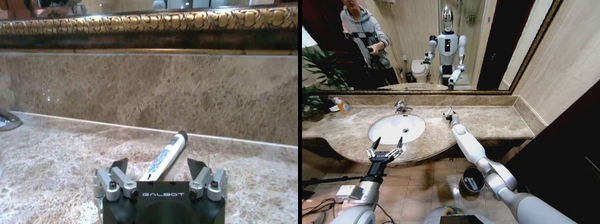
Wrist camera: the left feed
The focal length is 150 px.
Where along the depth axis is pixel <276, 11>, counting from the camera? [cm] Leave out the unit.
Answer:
23.0
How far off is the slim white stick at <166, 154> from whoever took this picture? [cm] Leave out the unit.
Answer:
23.1
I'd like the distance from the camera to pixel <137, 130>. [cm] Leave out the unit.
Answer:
33.6
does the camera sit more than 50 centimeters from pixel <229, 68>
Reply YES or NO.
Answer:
NO
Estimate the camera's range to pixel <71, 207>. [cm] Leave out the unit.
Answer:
18.2
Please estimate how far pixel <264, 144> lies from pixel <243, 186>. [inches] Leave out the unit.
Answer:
5.0
